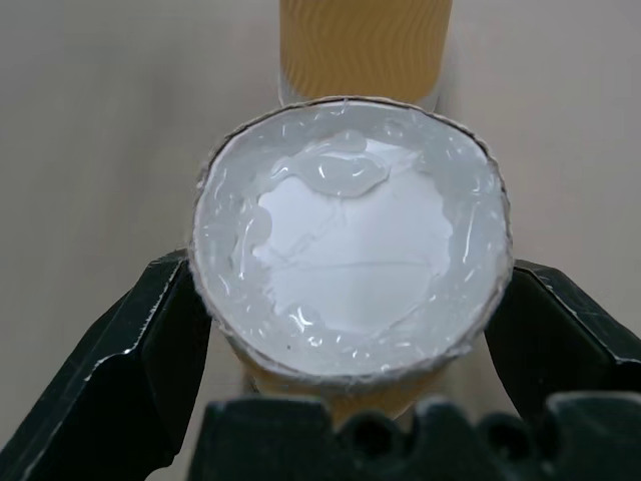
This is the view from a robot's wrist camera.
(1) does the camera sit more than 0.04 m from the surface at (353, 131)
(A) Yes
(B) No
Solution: A
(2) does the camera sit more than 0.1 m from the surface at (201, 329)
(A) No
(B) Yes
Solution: A
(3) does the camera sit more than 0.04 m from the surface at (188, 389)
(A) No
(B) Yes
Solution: B
